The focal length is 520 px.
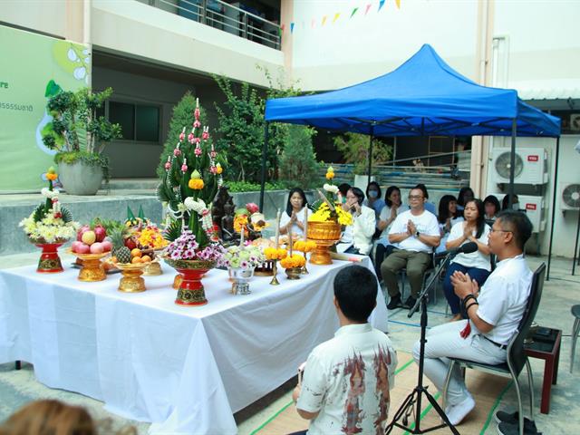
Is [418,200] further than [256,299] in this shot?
Yes

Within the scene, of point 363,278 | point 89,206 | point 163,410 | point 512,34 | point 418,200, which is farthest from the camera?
point 512,34

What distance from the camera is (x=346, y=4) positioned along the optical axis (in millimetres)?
12523

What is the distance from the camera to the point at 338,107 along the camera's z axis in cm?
568

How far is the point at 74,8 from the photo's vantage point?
9117 mm

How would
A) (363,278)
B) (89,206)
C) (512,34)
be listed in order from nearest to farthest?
(363,278) → (89,206) → (512,34)

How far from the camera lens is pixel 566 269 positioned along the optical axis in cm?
827

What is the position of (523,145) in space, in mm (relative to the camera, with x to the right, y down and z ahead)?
(4126, -1274, 9234)

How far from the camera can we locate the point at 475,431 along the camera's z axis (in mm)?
3096

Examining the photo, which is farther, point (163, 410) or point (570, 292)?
point (570, 292)

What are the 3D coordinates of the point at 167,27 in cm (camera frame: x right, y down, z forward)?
(-258, -398, 1096)

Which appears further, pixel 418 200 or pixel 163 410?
pixel 418 200

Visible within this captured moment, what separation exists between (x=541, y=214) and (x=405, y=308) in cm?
452

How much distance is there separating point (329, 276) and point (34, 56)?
6.95m

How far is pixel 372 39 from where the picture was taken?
40.2ft

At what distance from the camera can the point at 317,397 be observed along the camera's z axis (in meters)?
1.92

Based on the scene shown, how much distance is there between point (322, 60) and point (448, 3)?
3.39 m

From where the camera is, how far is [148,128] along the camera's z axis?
15.0 m

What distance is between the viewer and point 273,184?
12.4 metres

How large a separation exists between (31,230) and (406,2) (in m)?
10.4

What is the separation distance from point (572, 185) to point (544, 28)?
2876 mm

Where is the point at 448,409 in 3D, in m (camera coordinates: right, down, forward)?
(0.97, 1.18, 3.21)

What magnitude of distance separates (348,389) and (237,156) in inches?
406
